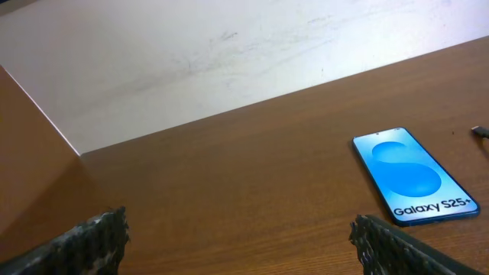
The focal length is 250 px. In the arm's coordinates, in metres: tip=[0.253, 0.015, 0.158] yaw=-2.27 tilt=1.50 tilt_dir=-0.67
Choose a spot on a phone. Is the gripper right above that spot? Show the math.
Phone: pixel (425, 198)
Going straight down, the gripper lands: below the image
Gap right in the image ~ 0.144 m
Gap up in the image ~ 0.127 m
Image right, in the arm's axes = (cos(yaw), sin(yaw)) = (cos(-2.27), sin(-2.27)) = (-0.644, -0.765)
Image up, in the arm's axes = (-sin(yaw), cos(yaw)) = (0.765, -0.644)
Move = gap right * image right + gap up * image up = 0.144 * (-0.644, -0.765) + 0.127 * (0.765, -0.644) = (0.004, -0.192) m
New position = tip + move = (0.253, 0.015) + (0.004, -0.192) = (0.257, -0.177) m
Length of the move = sqrt(0.004**2 + (-0.192)**2) = 0.192 m
Lined up (within 0.02 m)? 0.192 >= 0.02, so no
